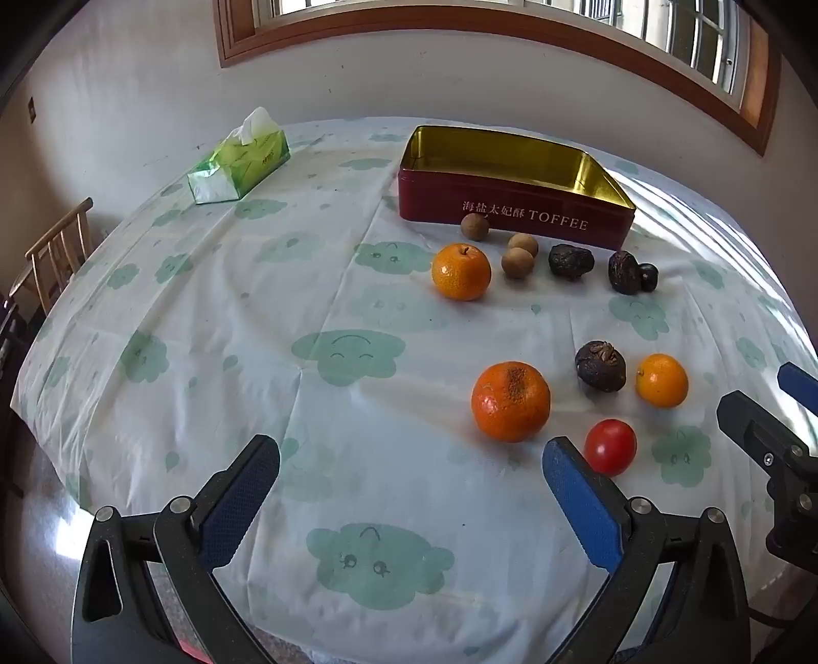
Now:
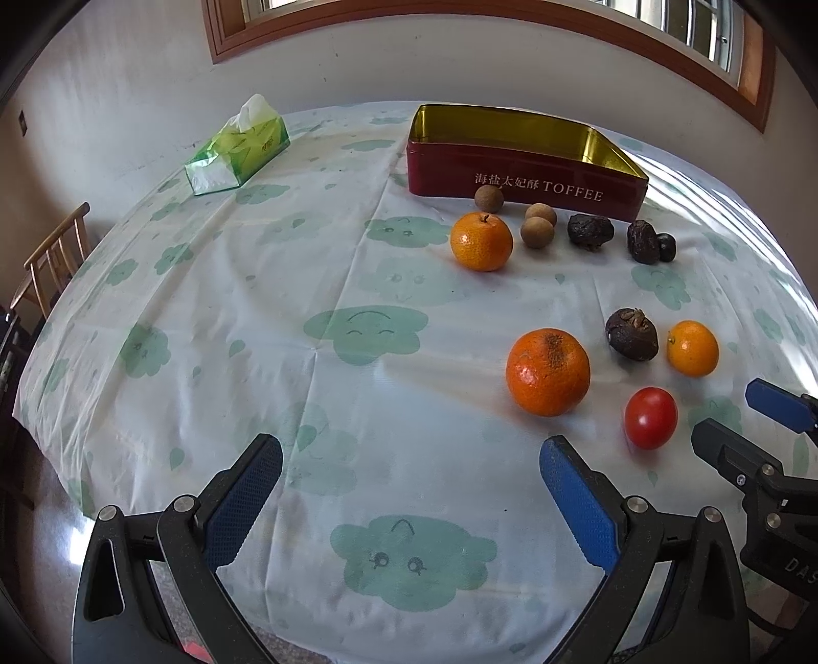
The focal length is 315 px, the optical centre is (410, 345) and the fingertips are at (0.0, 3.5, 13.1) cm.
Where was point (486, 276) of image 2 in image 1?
[464, 305]
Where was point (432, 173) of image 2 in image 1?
[421, 200]
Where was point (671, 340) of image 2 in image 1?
[640, 373]
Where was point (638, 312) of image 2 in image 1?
[607, 346]
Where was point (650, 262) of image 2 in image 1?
[630, 292]
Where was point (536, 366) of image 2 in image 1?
[496, 397]
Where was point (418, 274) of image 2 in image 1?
[401, 301]
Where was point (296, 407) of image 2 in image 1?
[282, 421]
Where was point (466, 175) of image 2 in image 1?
[454, 203]
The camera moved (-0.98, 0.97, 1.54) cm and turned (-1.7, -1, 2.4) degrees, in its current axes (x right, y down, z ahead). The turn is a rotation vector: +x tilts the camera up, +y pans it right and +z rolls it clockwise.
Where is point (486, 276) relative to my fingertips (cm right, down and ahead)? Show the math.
Match in image 1: (464, 305)
Lens distortion: too large to triangulate
Depth ≈ 19.8 cm
Right of the camera ≈ 5.0 cm
Down from the camera ≈ -4.5 cm
Offset = (right, down, depth) - fingertips = (5.0, -4.5, 19.8) - (0.0, 3.5, 13.1) = (5.0, -8.0, 6.7) cm
Would the fingertips close on that exact spot? no
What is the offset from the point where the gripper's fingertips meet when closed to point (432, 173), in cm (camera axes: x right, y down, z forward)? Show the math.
Match in image 1: (421, 200)
Lens distortion: too large to triangulate
Depth ≈ 24.0 cm
Right of the camera ≈ 1.8 cm
Down from the camera ≈ -14.6 cm
Offset = (right, down, depth) - fingertips = (1.8, -14.6, 24.0) - (0.0, 3.5, 13.1) = (1.8, -18.1, 10.9) cm
Would the fingertips close on that exact spot? no
